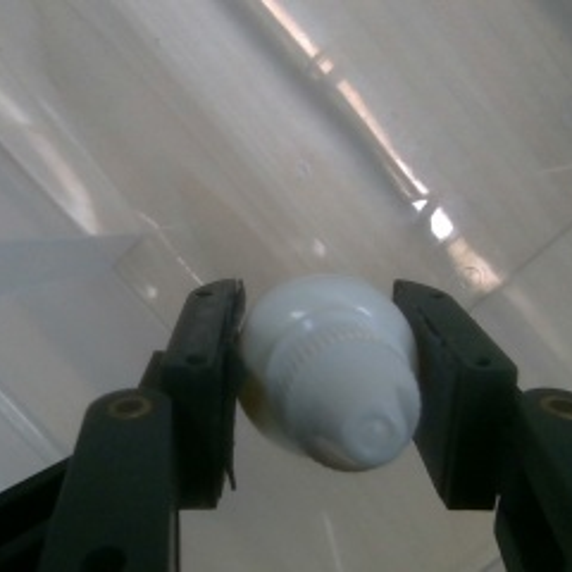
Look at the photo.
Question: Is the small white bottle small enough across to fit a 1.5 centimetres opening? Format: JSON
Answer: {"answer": false}

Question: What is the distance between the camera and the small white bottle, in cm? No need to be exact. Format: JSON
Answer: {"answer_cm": 7}

